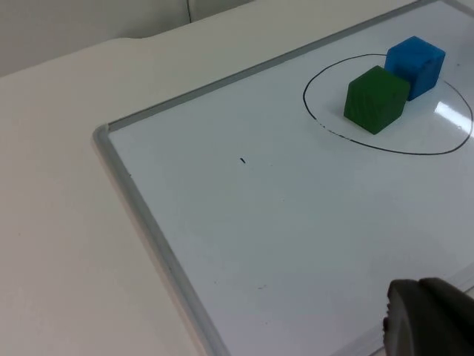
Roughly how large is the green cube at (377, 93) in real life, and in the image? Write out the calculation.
Real size ~ 6.8 cm
Edge pixels: (360, 125), (390, 72)
Size in pixels = sqrt((390 - 360)**2 + (125 - 72)**2) = 61 px
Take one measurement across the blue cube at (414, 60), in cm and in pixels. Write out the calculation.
Real size ~ 7.0 cm
Edge pixels: (401, 42), (433, 85)
Size in pixels = sqrt((433 - 401)**2 + (85 - 42)**2) = 54 px
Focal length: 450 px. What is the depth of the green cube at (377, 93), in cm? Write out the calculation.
Depth = focal length * real size / size in pixels = 450 * 6.8 / 61 = 50.2 cm
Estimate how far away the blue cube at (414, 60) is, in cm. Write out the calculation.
Depth = focal length * real size / size in pixels = 450 * 7.0 / 54 = 58.3 cm
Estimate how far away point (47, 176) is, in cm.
53.1
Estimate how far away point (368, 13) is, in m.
0.72
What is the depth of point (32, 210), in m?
0.50
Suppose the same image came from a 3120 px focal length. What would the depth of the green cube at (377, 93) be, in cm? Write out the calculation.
Depth = focal length * real size / size in pixels = 3120 * 6.8 / 61 = 347.8 cm
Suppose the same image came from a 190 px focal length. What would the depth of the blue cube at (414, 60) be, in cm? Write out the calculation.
Depth = focal length * real size / size in pixels = 190 * 7.0 / 54 = 24.6 cm
